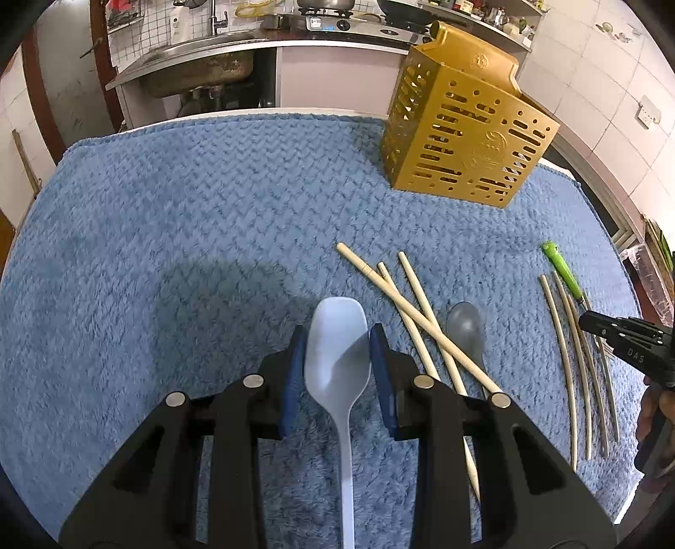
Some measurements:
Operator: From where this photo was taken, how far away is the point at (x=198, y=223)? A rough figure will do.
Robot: 186 mm
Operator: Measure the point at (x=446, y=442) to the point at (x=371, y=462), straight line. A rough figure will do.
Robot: 100 mm
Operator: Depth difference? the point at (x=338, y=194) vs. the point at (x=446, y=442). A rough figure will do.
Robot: 174 mm
